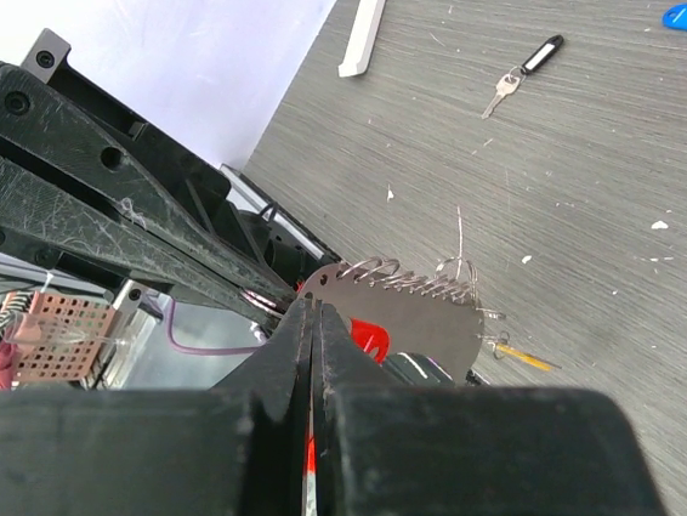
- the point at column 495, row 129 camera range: 51 cm.
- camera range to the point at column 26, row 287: 73 cm.
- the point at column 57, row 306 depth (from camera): 88 cm.
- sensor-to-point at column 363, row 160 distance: 63 cm.
